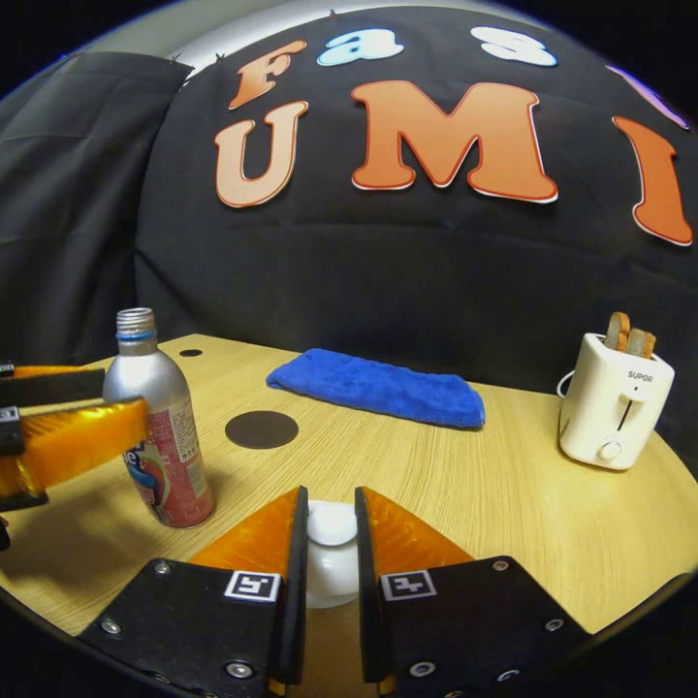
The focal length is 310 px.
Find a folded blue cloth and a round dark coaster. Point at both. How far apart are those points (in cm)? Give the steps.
Folded blue cloth: pixel (378, 388), depth ≈ 47.1 cm
Round dark coaster: pixel (260, 428), depth ≈ 37.1 cm
Offset across the image ≈ 16.9 cm
Depth offset = 47.1 - 37.1 = 10.0 cm
Total distance = √(offset across the image² + depth offset²) = √(16.9² + 10.0²) = 19.6 cm
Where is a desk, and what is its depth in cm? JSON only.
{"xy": [500, 493], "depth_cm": 25.0}
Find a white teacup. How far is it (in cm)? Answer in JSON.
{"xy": [331, 577], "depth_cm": 8.7}
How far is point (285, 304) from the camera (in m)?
0.642
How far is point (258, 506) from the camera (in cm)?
24.1
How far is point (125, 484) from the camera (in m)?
0.239
